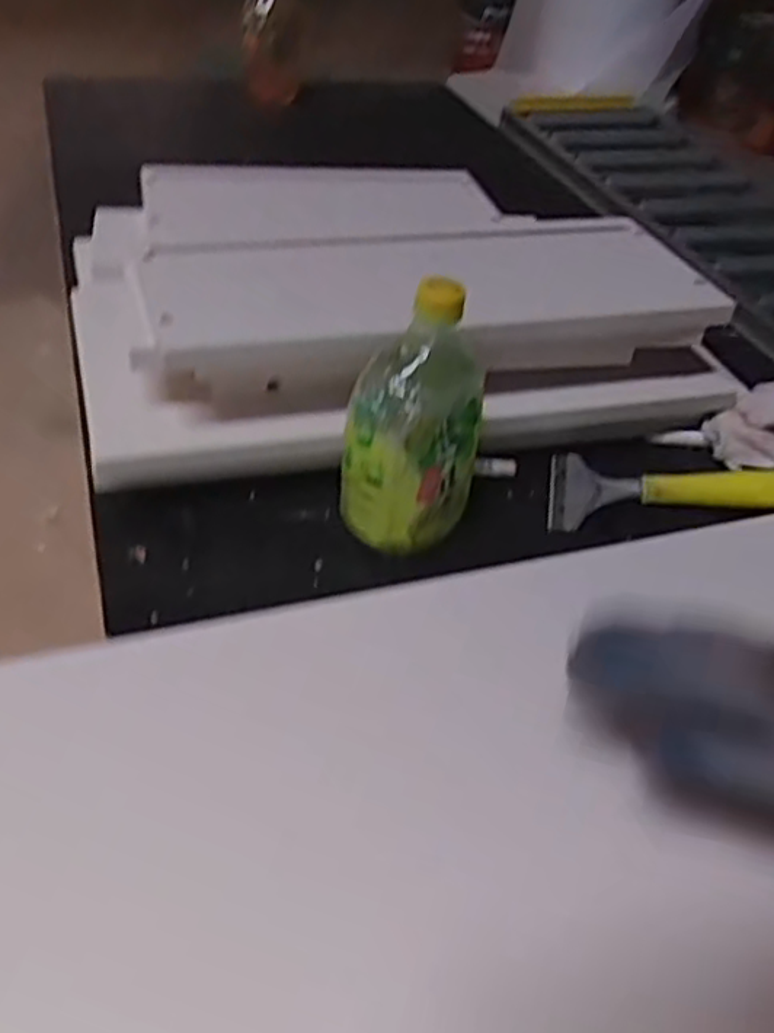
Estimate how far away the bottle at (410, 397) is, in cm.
58.9
